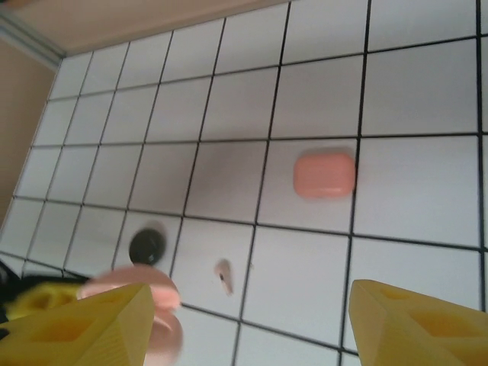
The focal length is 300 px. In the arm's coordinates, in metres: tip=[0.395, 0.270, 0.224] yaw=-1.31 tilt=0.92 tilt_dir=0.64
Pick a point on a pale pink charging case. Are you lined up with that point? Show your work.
Pale pink charging case: at (165, 345)
Spot straight below the gripper: (352, 300)
Error right in the image: about -0.064 m
Error up in the image: about -0.020 m
Image right, in the arm's axes = (cos(yaw), sin(yaw)) = (cos(-1.31), sin(-1.31)) = (0.258, -0.966)
Image up, in the arm's axes = (-sin(yaw), cos(yaw)) = (0.966, 0.258)
Move = error right * image right + error up * image up = -0.064 * (0.258, -0.966) + (-0.020) * (0.966, 0.258) = (-0.036, 0.057) m
Goal = tip + move = (0.395, 0.270) + (-0.036, 0.057) = (0.359, 0.327) m
Distance to move = sqrt((-0.036)^2 + 0.057^2) = 0.067 m
Lined up (within 0.02 m)? 0.067 >= 0.02, so no
